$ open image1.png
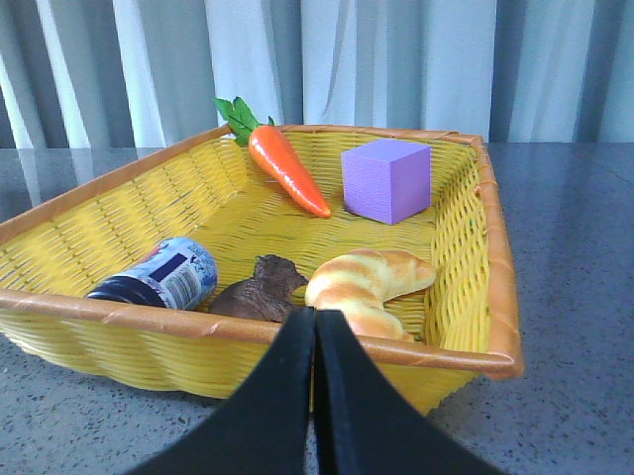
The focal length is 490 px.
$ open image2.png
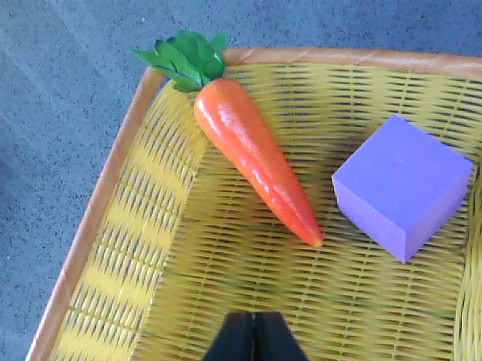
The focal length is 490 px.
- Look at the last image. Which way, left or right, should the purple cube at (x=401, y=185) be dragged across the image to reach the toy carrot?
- Left.
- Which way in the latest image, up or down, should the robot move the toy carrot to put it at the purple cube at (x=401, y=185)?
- Down.
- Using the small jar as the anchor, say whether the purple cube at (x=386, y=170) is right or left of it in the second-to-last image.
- Right.
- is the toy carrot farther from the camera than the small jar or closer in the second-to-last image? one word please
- Farther.
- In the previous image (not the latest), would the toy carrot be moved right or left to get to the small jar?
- Left.
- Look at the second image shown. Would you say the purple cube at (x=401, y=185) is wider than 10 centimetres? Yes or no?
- No.
